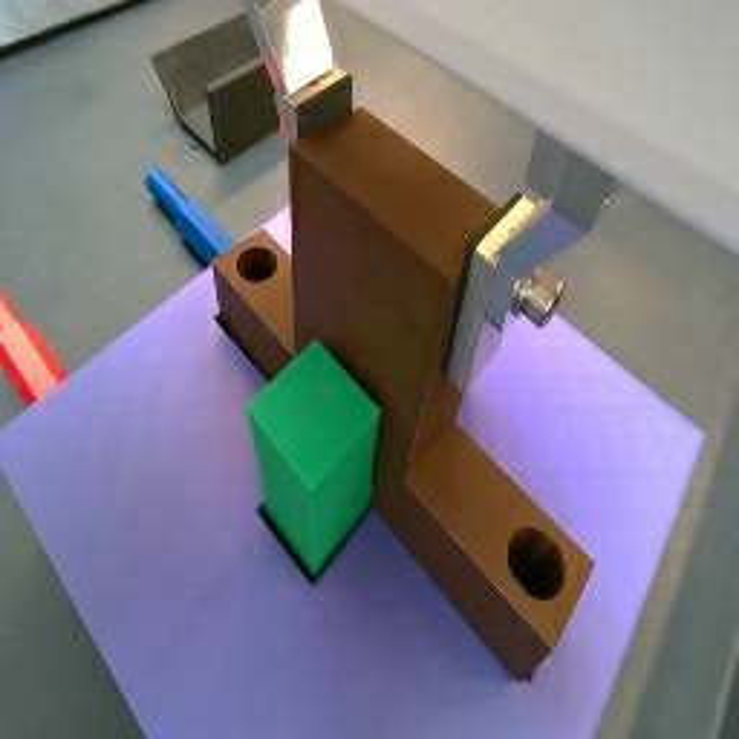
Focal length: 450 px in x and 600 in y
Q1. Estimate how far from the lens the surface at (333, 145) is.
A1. 13.9 centimetres.

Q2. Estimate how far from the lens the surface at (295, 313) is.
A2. 17.8 centimetres.

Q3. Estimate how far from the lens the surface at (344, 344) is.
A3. 16.0 centimetres.

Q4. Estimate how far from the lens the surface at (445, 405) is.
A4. 16.2 centimetres.

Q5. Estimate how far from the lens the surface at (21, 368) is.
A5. 24.5 centimetres.

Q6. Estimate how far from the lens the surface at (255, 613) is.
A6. 16.5 centimetres.

